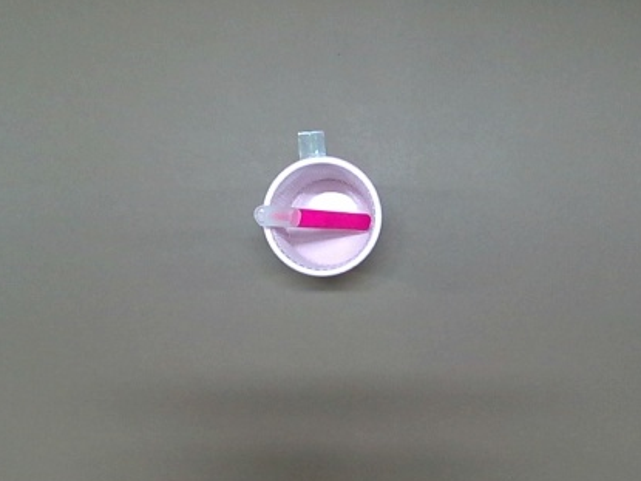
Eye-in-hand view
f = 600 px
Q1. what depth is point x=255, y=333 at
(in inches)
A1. 21.7

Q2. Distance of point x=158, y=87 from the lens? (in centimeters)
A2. 55.8

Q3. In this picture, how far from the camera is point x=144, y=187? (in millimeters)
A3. 558

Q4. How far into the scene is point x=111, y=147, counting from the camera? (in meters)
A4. 0.560

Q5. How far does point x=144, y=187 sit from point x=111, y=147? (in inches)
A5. 1.8

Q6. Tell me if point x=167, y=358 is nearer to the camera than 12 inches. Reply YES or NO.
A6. NO.

